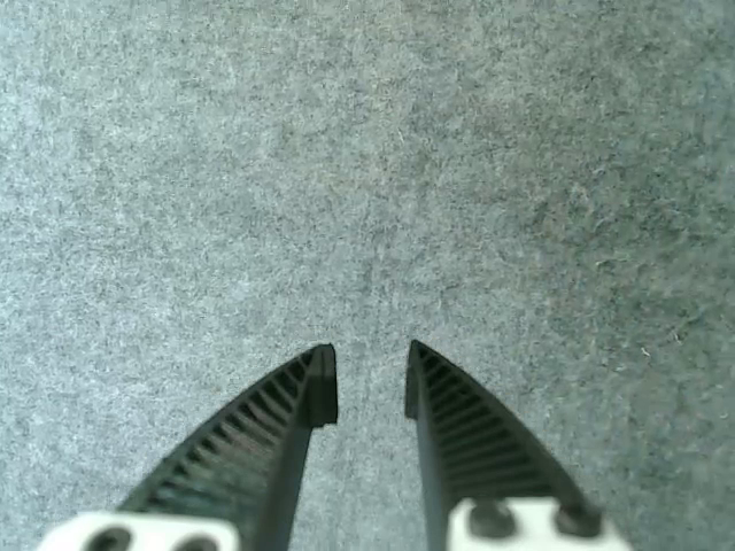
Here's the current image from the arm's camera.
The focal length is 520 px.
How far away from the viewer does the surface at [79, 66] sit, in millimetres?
278
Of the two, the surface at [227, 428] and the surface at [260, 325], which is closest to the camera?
surface at [227, 428]
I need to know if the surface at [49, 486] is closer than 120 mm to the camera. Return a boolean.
False
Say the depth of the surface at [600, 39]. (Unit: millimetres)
253
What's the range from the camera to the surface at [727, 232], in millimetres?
250
